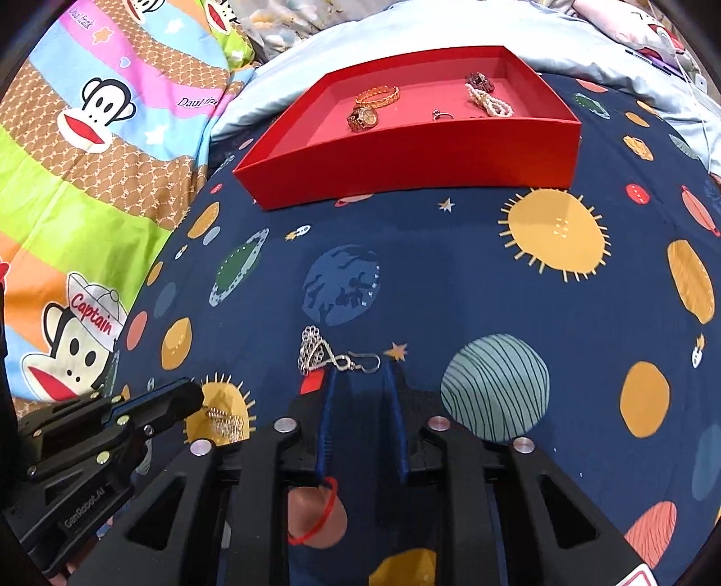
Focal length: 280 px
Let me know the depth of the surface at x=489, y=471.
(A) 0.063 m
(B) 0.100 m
A
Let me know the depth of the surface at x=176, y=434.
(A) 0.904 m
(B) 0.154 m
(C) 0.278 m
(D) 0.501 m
B
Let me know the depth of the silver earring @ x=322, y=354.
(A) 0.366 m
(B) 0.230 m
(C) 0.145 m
C
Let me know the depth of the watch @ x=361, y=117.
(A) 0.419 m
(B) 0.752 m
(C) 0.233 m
C
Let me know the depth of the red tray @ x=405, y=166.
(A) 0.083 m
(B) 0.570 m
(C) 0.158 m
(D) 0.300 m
C
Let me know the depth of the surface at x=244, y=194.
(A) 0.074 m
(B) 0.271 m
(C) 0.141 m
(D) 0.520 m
B
